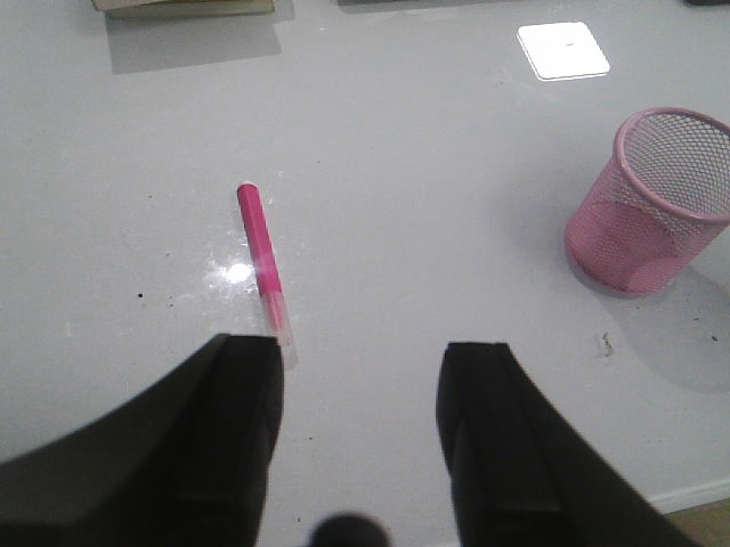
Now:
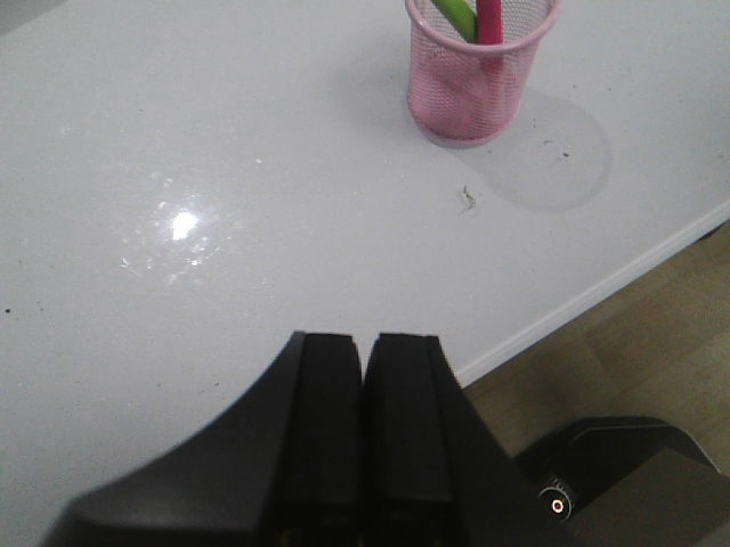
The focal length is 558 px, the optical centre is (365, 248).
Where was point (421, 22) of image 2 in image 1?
[623, 164]
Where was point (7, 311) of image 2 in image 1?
[135, 297]
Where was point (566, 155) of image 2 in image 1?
[714, 339]
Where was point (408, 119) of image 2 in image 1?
[560, 250]
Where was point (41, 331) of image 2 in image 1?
[160, 326]
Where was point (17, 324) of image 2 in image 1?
[140, 312]
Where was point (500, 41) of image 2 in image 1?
[683, 209]
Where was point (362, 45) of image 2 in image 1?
[530, 170]
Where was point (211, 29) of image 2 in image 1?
[397, 115]
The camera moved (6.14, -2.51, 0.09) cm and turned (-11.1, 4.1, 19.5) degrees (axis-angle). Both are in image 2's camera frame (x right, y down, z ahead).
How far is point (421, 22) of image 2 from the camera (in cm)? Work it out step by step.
In image 1: (623, 164)
Lens distortion: small
With the camera's turn undone = (623, 164) rotated by (11.1, -4.1, -19.5) degrees = (529, -25)
Parallax in x = 529 − 421 = 108 px
Pixels from centre = 529 − 365 = 164 px
Depth = (focal length × move right − pixels from centre × move ahead) / parallax = (558 × 6.14 − 164 × 0.09) / 108 = (3426.12 − 14.76) / 108 = 3411.36 / 108 = 31.6 cm
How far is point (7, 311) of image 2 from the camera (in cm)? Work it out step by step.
In image 1: (135, 297)
Lens distortion: small
With the camera's turn undone = (135, 297) rotated by (11.1, -4.1, -19.5) degrees = (103, 273)
Parallax in x = 103 − 7 = 96 px
Pixels from centre = 103 − 365 = -262 px
Depth = (focal length × move right − pixels from centre × move ahead) / parallax = (558 × 6.14 − (-262) × 0.09) / 96 = (3426.12 − (-23.58)) / 96 = 3449.7 / 96 = 35.9 cm
